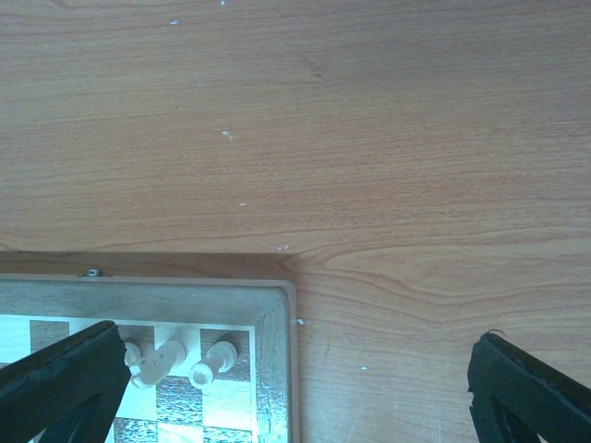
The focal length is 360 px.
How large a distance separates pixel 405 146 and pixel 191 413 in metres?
0.206

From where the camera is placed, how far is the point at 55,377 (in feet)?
0.229

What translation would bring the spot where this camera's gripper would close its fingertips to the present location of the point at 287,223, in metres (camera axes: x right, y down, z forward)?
(-0.006, -0.032, 0.133)

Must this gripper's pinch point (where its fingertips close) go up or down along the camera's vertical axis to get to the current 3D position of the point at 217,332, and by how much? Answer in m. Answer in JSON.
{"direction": "down", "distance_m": 0.032}

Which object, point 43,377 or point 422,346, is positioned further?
point 422,346

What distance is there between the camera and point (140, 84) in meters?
0.245

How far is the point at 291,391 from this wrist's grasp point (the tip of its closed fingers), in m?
0.131

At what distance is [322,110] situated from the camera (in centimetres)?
22.2

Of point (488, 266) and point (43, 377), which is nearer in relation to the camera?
point (43, 377)

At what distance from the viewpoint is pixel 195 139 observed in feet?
0.783

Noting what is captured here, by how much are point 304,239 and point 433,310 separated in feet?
0.288

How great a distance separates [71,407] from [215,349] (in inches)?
5.39

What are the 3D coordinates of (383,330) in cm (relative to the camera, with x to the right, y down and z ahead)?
(5.3, 6.7, 21.9)

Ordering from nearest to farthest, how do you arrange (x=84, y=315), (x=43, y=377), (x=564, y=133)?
(x=43, y=377) → (x=564, y=133) → (x=84, y=315)

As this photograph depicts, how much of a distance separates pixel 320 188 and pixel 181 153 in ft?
0.317

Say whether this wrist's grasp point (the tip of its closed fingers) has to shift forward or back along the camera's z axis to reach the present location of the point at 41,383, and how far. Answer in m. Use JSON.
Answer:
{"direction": "back", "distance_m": 0.029}

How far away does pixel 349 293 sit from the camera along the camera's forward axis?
22.2 cm

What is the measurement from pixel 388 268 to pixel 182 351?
0.133m

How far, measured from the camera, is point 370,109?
216mm

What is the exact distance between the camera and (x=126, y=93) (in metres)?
0.248

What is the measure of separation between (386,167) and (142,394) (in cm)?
20.5

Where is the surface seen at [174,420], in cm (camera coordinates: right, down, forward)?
(-7.4, 12.2, 22.0)

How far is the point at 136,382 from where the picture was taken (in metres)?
0.182

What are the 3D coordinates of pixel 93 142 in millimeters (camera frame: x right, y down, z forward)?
(-143, -55, 253)

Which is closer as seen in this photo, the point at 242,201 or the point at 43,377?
the point at 43,377

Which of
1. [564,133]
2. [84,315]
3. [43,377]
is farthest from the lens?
[84,315]

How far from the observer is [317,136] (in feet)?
0.732
